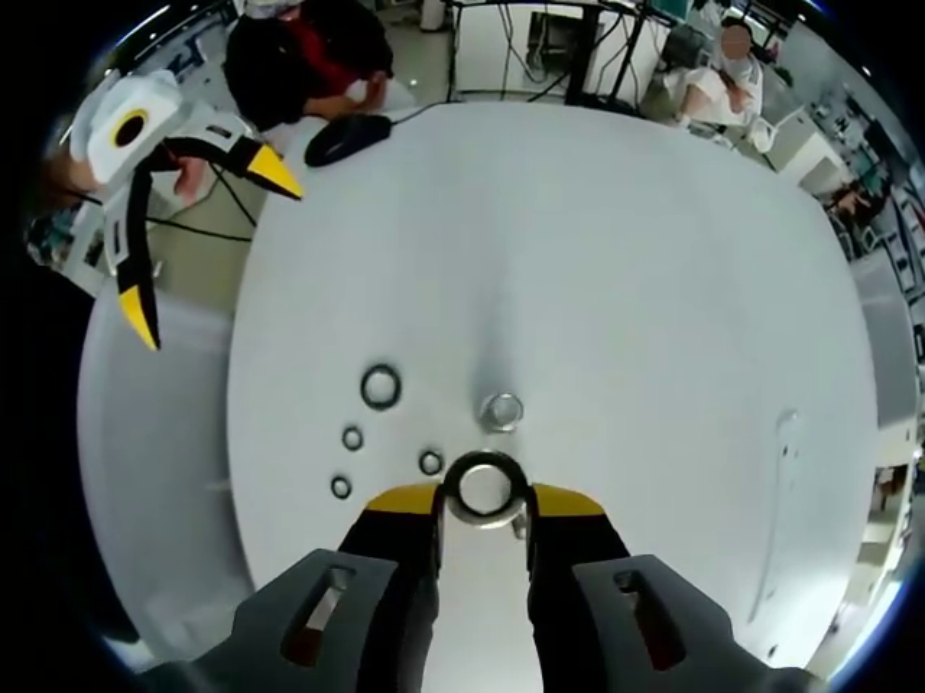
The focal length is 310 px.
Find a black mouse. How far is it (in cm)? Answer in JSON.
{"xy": [351, 133], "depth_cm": 26.5}
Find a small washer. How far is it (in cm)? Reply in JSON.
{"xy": [380, 386], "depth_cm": 22.7}
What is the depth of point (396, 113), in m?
0.303
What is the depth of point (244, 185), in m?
1.018
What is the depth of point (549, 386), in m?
0.225
